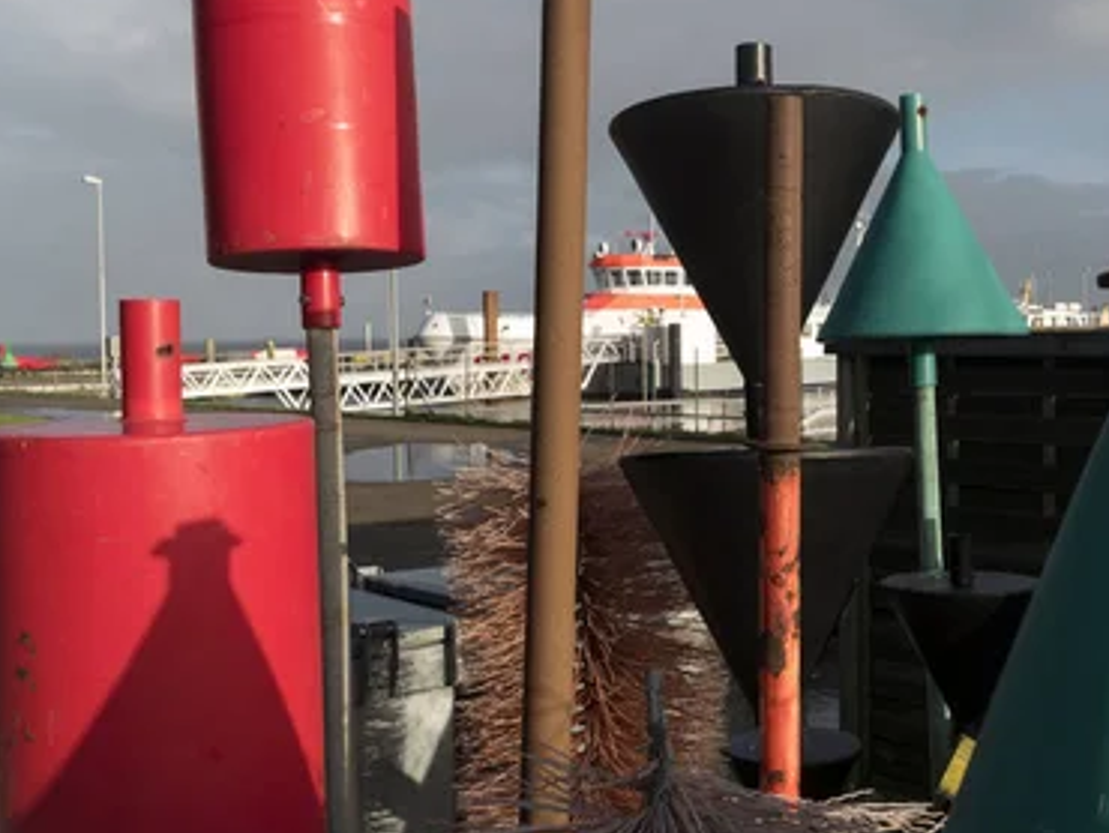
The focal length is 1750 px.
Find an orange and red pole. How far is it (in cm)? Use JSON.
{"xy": [783, 447], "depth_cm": 349.8}
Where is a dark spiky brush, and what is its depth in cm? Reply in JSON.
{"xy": [603, 639], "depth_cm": 427.5}
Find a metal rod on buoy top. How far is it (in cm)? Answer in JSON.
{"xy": [555, 355], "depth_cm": 353.7}
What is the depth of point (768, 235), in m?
3.521
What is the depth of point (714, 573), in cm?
363.5
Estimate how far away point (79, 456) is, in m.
3.262
